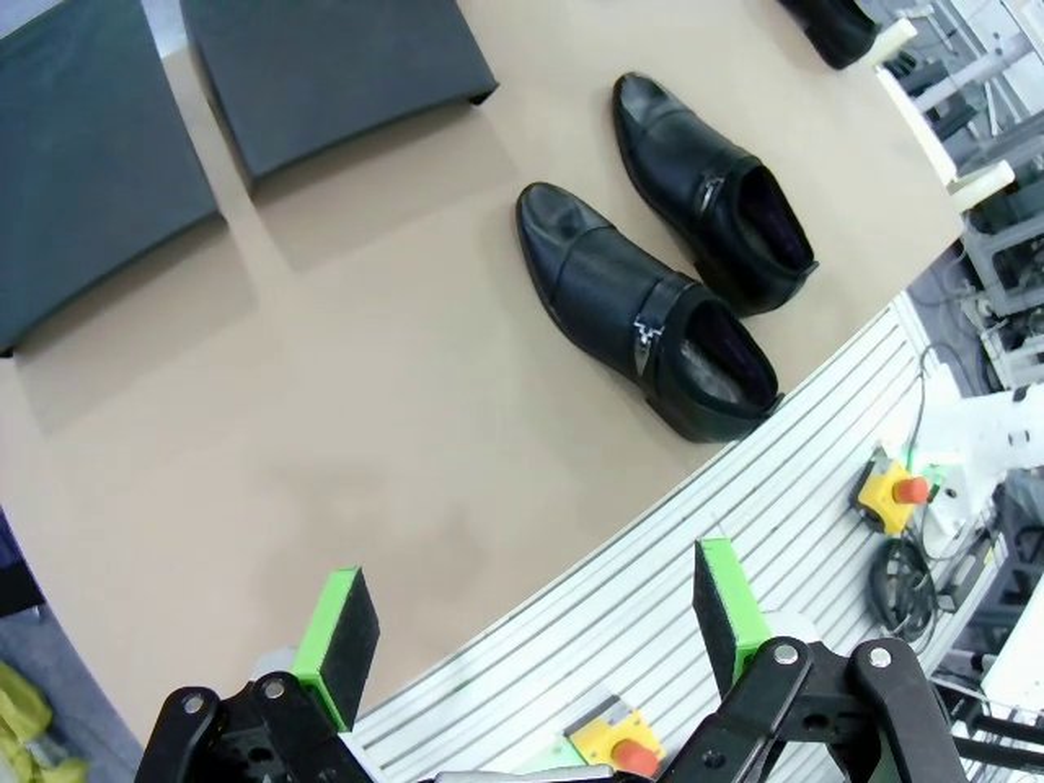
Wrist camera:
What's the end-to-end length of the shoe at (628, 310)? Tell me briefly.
26.1 cm end to end.
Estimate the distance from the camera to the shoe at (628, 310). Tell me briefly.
Close to 43.9 cm.
